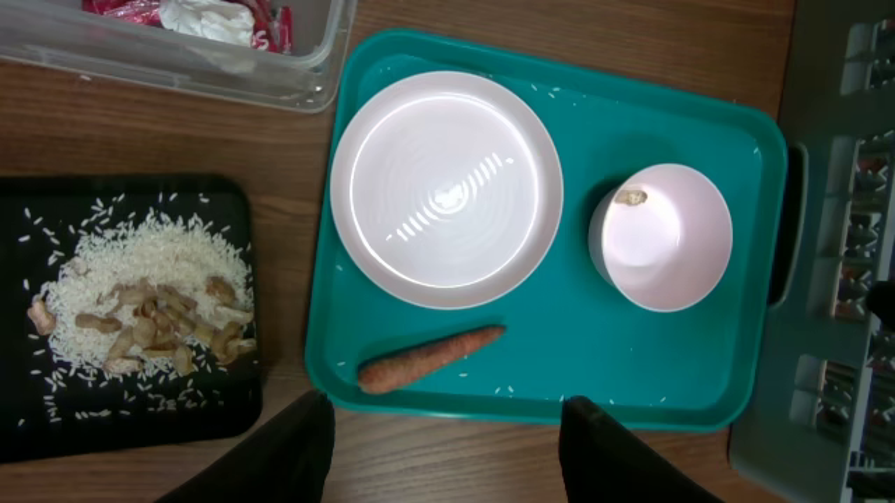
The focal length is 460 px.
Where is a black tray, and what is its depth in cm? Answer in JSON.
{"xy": [58, 197], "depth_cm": 32.1}
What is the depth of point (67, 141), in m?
0.32
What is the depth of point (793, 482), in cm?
39.1
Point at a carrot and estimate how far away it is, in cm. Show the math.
Position in the image: (396, 370)
Endpoints: (358, 383), (497, 339)
Size in pixels = sqrt((497 - 358)^2 + (383 - 339)^2) = 146 px
Real size: about 11.8 cm
Depth = focal length * real size / size in pixels = 460 * 11.8 / 146 = 37.2 cm
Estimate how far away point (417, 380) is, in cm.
38.1
